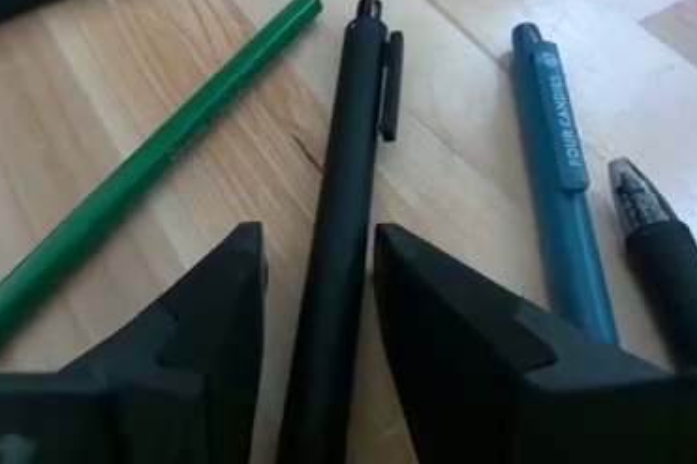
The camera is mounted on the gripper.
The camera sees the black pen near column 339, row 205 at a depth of 11.1 centimeters.
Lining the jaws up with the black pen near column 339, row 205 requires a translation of 0.4 centimeters right and 0.7 centimeters up.
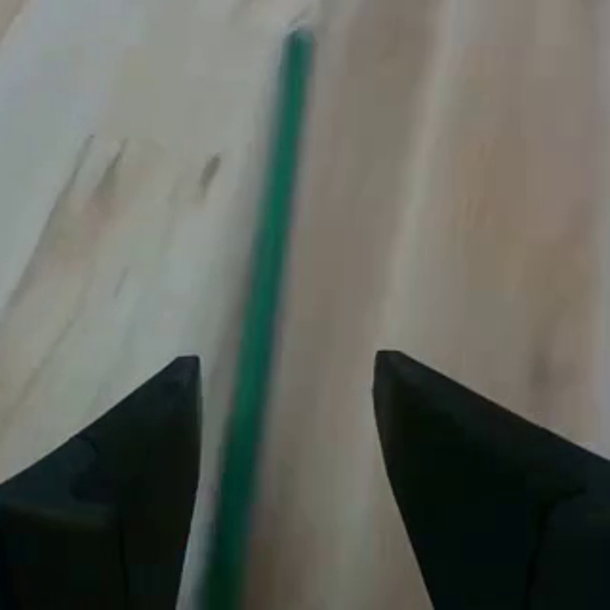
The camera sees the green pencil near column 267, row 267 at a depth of 15.3 centimeters.
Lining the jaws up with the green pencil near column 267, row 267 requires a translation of 0.0 centimeters left and 0.4 centimeters up.
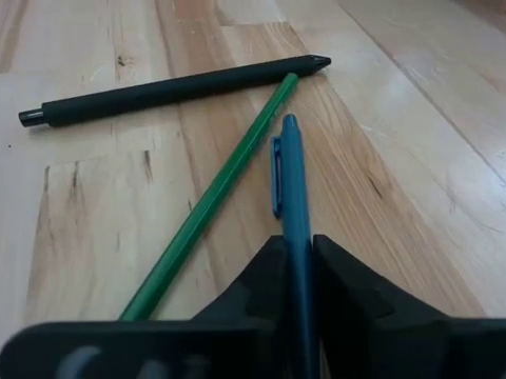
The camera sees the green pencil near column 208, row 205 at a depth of 10.9 centimeters.
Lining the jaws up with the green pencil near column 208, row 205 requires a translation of 2.9 centimeters left and 1.4 centimeters up.
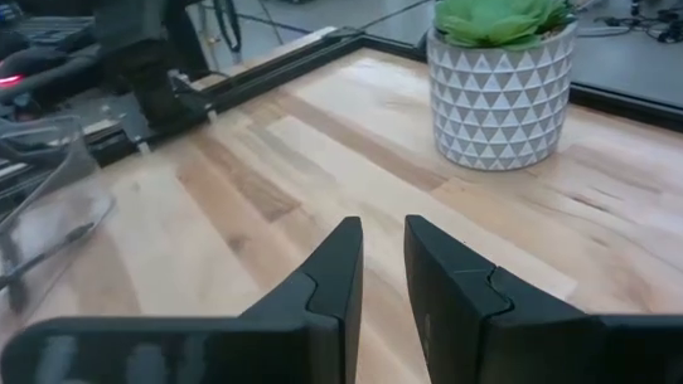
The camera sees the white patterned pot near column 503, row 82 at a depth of 34.8 centimeters.
